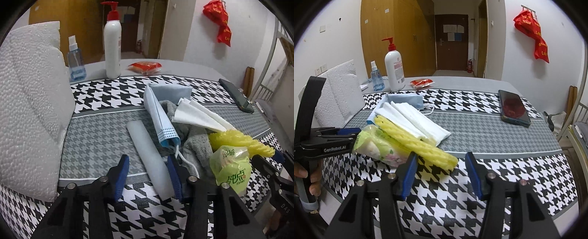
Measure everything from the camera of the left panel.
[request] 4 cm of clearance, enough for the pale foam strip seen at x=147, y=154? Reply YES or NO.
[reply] YES
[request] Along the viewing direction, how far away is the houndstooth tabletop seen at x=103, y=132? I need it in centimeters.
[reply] 15.1
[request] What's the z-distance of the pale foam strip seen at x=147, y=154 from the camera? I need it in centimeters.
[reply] 13.0
